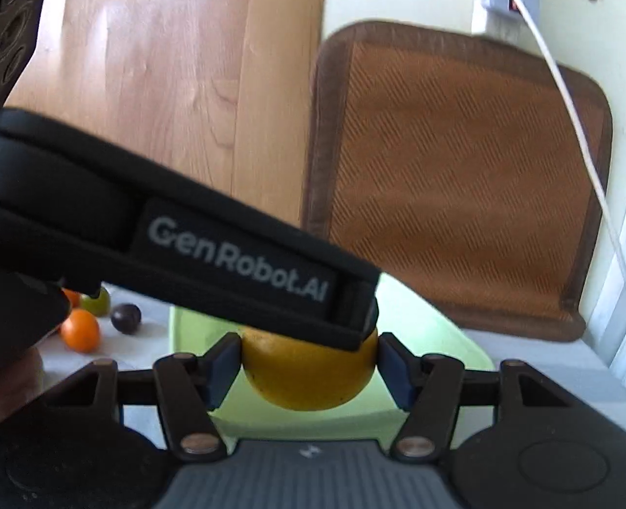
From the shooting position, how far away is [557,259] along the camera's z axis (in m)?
0.390

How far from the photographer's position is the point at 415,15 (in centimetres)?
34.0

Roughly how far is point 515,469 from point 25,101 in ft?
2.398

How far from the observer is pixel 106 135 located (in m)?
0.443

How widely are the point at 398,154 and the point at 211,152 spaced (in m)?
0.224

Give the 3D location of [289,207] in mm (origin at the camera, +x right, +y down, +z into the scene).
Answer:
(-29, -57, 437)

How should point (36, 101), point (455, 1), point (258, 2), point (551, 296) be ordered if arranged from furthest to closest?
point (36, 101) > point (551, 296) > point (258, 2) > point (455, 1)

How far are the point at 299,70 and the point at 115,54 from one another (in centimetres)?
27.4

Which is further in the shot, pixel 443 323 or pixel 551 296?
pixel 551 296

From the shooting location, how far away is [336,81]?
0.357 m

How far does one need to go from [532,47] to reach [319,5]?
0.255 m

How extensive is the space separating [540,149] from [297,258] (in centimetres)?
40.1

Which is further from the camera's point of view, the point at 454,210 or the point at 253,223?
the point at 454,210

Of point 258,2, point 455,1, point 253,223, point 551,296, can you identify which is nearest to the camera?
point 253,223

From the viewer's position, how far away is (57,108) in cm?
44.2

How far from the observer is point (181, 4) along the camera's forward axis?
14.57 inches

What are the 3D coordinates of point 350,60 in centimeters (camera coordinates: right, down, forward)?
(4.0, -20.4, 34.5)

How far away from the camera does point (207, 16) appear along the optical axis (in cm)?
37.2

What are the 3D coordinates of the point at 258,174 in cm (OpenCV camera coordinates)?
(-6.5, -9.6, 43.0)

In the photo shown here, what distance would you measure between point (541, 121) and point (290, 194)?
1.030 feet

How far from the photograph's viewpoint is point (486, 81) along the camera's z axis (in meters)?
0.331

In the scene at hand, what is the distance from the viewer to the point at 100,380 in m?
0.072

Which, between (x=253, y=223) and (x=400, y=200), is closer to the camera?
(x=253, y=223)
